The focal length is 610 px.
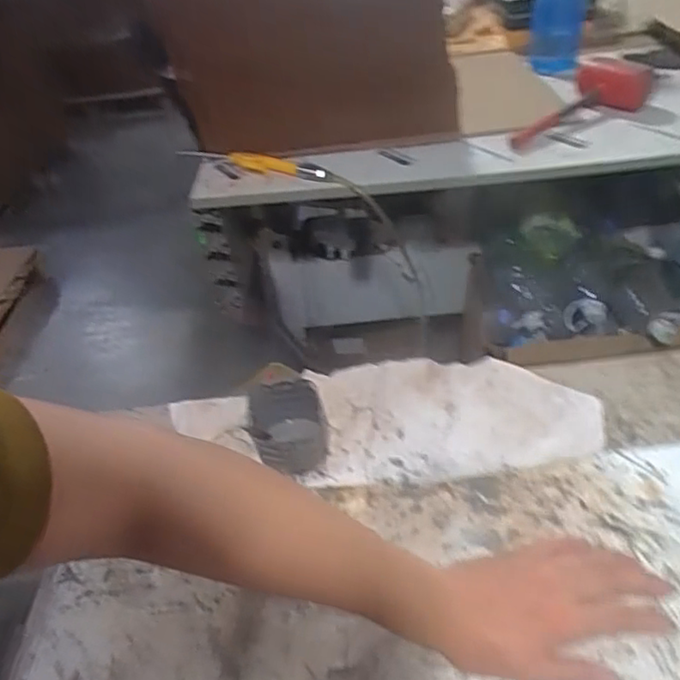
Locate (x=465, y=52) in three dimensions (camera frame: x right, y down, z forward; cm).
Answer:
(35.1, -80.2, 169.9)

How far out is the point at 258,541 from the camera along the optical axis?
0.335m

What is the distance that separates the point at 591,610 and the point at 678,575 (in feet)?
0.309

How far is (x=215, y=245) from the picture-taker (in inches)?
46.51

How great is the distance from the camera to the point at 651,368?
0.601 m

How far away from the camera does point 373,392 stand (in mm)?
594

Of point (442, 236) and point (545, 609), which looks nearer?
point (545, 609)

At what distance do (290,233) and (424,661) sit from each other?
1.231m

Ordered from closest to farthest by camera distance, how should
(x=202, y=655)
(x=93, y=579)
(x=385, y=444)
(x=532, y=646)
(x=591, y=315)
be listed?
(x=532, y=646)
(x=202, y=655)
(x=93, y=579)
(x=385, y=444)
(x=591, y=315)

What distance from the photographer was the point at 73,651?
0.434 m

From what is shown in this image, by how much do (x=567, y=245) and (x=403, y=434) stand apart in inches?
36.69

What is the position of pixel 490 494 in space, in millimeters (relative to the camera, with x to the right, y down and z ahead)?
(125, 128, 503)

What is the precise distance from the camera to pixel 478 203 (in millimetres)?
1405

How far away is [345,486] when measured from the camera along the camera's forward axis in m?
0.519

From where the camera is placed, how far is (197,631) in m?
0.436

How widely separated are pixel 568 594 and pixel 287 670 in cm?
19.3

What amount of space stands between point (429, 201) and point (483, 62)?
1.583 ft

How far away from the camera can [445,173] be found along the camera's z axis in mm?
1132

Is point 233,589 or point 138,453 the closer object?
point 138,453

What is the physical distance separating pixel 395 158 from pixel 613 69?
0.468 m

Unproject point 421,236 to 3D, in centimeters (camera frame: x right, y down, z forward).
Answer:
(20.9, -26.6, 156.4)

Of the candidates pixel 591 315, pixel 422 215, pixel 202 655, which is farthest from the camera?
pixel 422 215

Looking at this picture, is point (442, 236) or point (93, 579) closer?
point (93, 579)
